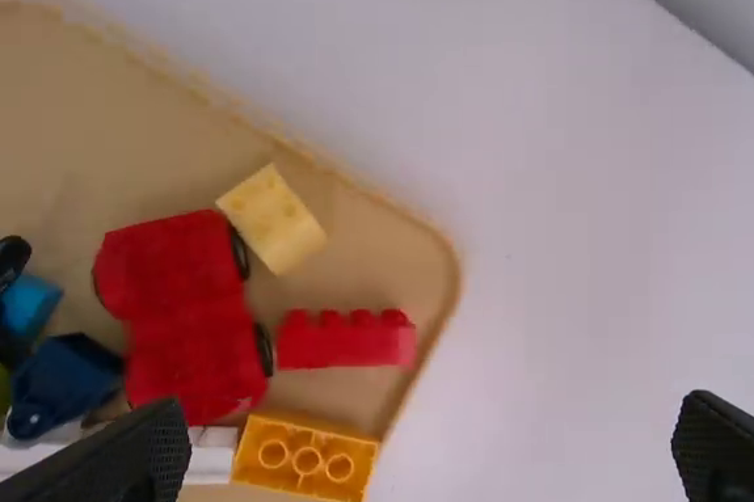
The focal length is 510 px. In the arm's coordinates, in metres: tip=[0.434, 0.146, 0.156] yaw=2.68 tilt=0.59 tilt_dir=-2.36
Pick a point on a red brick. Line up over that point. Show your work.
Red brick: pixel (348, 341)
Spot straight below the gripper: (365, 341)
Error right in the picture ≈ -0.009 m
Error up in the picture ≈ 0.000 m
Picture right, in the arm's axes = (cos(yaw), sin(yaw)) = (cos(2.68), sin(2.68)) = (-0.895, 0.445)
Picture up, in the arm's axes = (-sin(yaw), cos(yaw)) = (-0.445, -0.895)
Move = error right × picture right + error up × picture up = -0.009 × (-0.895, 0.445) + 0.000 × (-0.445, -0.895) = (0.008, -0.004) m
New position = tip + move = (0.434, 0.146) + (0.008, -0.004) = (0.442, 0.142) m
Length of the move = √(0.008² + (-0.004)²) = 0.009 m
Lined up to begin with (within 0.02 m)? 0.009 < 0.02, so yes
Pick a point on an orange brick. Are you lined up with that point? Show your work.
Orange brick: pixel (306, 459)
Spot straight below the gripper: (365, 341)
Error right in the picture ≈ -0.027 m
Error up in the picture ≈ -0.057 m
Picture right, in the arm's axes = (cos(yaw), sin(yaw)) = (cos(2.68), sin(2.68)) = (-0.895, 0.445)
Picture up, in the arm's axes = (-sin(yaw), cos(yaw)) = (-0.445, -0.895)
Move = error right × picture right + error up × picture up = -0.027 × (-0.895, 0.445) + (-0.057) × (-0.445, -0.895) = (0.050, 0.039) m
New position = tip + move = (0.434, 0.146) + (0.050, 0.039) = (0.484, 0.185) m
Length of the move = √(0.050² + 0.039²) = 0.063 m
Lined up (within 0.02 m)? 0.063 ≥ 0.02, so no
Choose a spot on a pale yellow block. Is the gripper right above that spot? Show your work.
Pale yellow block: pixel (272, 218)
Spot straight below the gripper: (365, 341)
Error right in the picture ≈ -0.045 m
Error up in the picture ≈ 0.059 m
Picture right, in the arm's axes = (cos(yaw), sin(yaw)) = (cos(2.68), sin(2.68)) = (-0.895, 0.445)
Picture up, in the arm's axes = (-sin(yaw), cos(yaw)) = (-0.445, -0.895)
Move = error right × picture right + error up × picture up = -0.045 × (-0.895, 0.445) + 0.059 × (-0.445, -0.895) = (0.014, -0.073) m
New position = tip + move = (0.434, 0.146) + (0.014, -0.073) = (0.448, 0.073) m
Length of the move = √(0.014² + (-0.073)²) = 0.074 m
Lined up (within 0.02 m)? 0.074 ≥ 0.02, so no
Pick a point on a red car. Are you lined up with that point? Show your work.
Red car: pixel (184, 313)
Spot straight below the gripper: (365, 341)
Error right in the picture ≈ -0.080 m
Error up in the picture ≈ 0.014 m
Picture right, in the arm's axes = (cos(yaw), sin(yaw)) = (cos(2.68), sin(2.68)) = (-0.895, 0.445)
Picture up, in the arm's axes = (-sin(yaw), cos(yaw)) = (-0.445, -0.895)
Move = error right × picture right + error up × picture up = -0.080 × (-0.895, 0.445) + 0.014 × (-0.445, -0.895) = (0.065, -0.048) m
New position = tip + move = (0.434, 0.146) + (0.065, -0.048) = (0.499, 0.098) m
Length of the move = √(0.065² + (-0.048)²) = 0.081 m
Lined up (within 0.02 m)? 0.081 ≥ 0.02, so no
